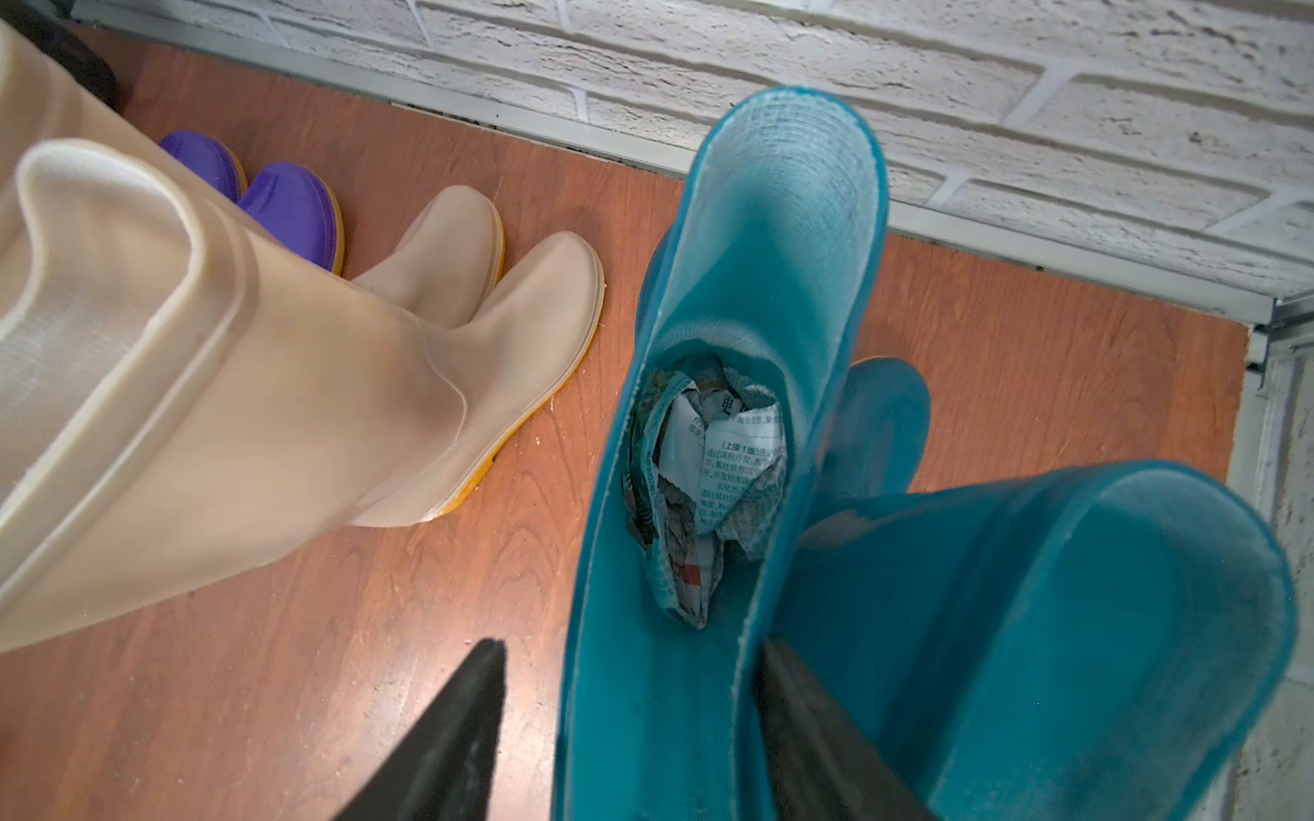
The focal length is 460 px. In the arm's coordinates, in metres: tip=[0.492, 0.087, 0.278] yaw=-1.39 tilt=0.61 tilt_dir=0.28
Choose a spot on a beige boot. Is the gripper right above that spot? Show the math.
Beige boot: pixel (230, 406)
Going straight down, the gripper lands at: (661, 525)
Error right in the image ~ -0.124 m
Error up in the image ~ 0.054 m
Image right, in the arm's axes = (cos(yaw), sin(yaw)) = (cos(-1.39), sin(-1.39)) = (0.180, -0.984)
Image up, in the arm's axes = (-sin(yaw), cos(yaw)) = (0.984, 0.180)
Move = error right * image right + error up * image up = -0.124 * (0.180, -0.984) + 0.054 * (0.984, 0.180) = (0.031, 0.132) m
Goal = tip + move = (0.492, 0.087) + (0.031, 0.132) = (0.523, 0.219) m
Length of the move = sqrt(0.031**2 + 0.132**2) = 0.136 m
Lined up (within 0.02 m)? 0.136 >= 0.02, so no
